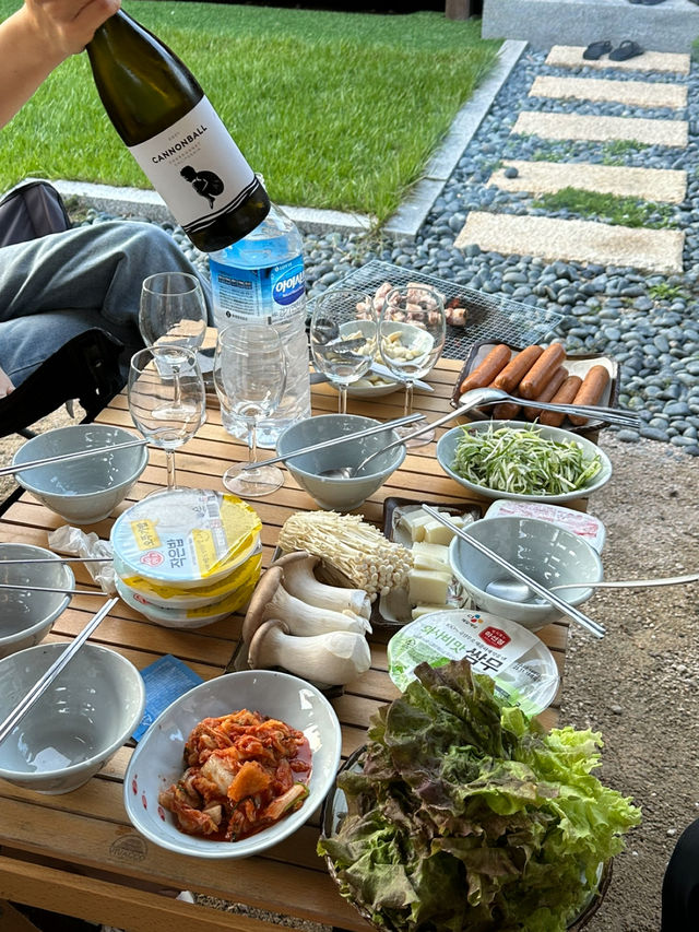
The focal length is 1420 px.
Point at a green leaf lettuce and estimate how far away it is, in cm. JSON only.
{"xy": [473, 814], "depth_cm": 96.8}
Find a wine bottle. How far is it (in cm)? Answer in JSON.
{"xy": [175, 134], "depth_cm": 129.6}
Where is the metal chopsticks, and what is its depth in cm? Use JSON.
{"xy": [521, 575], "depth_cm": 120.5}
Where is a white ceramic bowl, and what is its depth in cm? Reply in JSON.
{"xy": [220, 703], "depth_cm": 113.7}
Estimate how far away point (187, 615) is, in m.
1.227
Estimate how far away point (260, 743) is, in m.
1.089
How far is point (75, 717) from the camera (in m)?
1.140
